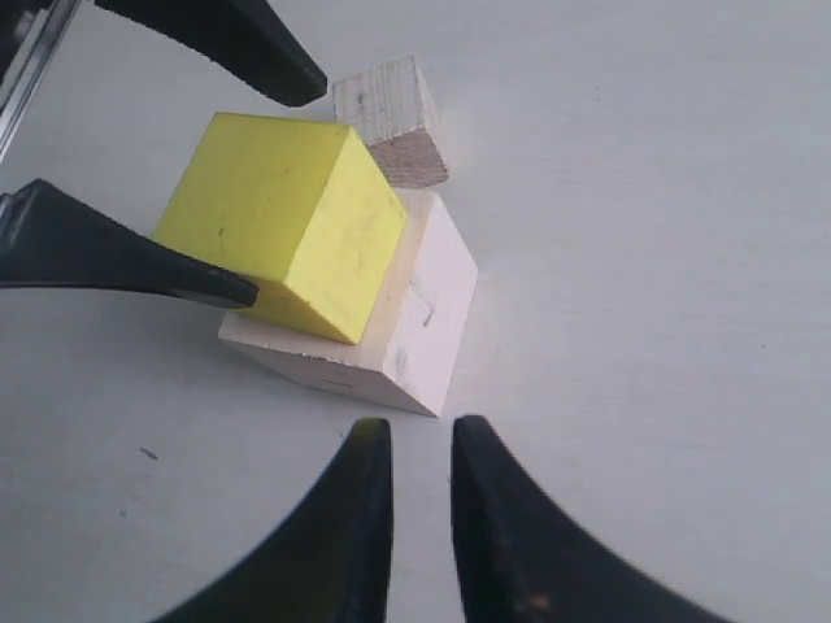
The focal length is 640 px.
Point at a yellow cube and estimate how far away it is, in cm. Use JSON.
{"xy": [283, 201], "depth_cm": 21.3}
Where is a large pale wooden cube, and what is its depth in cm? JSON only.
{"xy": [403, 362], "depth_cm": 26.1}
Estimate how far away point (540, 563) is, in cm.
7.1
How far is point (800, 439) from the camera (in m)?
0.259
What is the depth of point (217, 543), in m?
0.328
